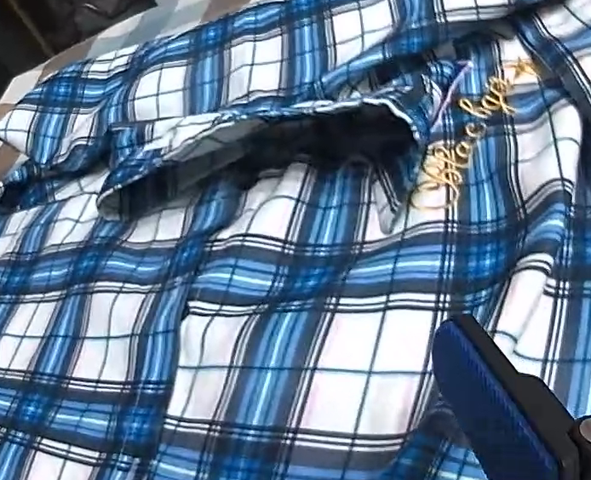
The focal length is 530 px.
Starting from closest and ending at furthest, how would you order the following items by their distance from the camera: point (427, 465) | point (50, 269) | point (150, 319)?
point (427, 465)
point (150, 319)
point (50, 269)

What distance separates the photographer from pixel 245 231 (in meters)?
0.28

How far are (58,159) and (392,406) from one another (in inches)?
13.71

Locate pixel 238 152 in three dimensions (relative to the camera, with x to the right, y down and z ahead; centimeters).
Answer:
(-3.6, -5.4, 32.4)

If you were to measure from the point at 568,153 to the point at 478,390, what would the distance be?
162 mm

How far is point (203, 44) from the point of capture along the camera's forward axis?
39.6cm

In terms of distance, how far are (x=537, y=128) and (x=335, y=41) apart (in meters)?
0.16

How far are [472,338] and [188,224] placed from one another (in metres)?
0.23

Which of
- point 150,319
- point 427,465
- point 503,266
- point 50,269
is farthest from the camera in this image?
point 50,269

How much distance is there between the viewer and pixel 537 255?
0.19 meters

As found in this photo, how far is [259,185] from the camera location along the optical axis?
31.1cm

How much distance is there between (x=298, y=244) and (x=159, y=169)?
0.399ft

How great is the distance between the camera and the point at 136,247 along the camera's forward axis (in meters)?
0.31

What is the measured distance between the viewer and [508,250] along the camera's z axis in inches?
8.33

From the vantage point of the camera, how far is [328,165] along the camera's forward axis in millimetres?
291

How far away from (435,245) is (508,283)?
0.05 meters

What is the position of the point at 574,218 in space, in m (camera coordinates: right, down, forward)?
(0.122, -0.005, 0.206)

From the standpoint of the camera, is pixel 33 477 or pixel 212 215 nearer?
pixel 33 477

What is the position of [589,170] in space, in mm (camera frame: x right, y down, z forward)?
(136, -26, 213)

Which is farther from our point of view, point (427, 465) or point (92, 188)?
point (92, 188)

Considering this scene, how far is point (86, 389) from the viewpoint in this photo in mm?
257

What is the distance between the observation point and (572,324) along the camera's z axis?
0.18 m

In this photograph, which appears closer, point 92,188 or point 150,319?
point 150,319
